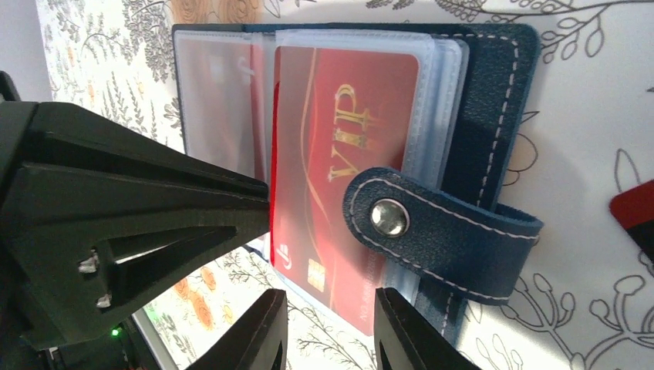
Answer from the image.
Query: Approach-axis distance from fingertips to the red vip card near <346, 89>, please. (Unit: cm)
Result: 2.3
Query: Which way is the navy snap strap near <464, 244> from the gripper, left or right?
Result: right
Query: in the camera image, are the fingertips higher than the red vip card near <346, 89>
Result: no
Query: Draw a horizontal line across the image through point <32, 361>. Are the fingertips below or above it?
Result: above
